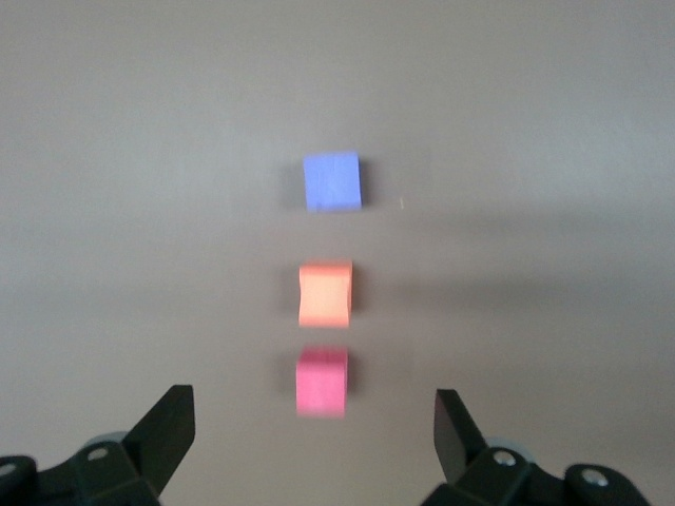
> How far off is the pinkish-red cube @ 322,364 from the hand's fingertips in cm? Number only.
34.8
> Are the gripper fingertips closer than 50 centimetres to the orange block?
Yes
> Forward gap along the gripper's pointing direction between gripper tips and the purple-blue cube @ 331,173 in cm? Number only.
30.5
> how about the purple-blue cube @ 331,173, up or down from the tool axis in the gripper cam?
up
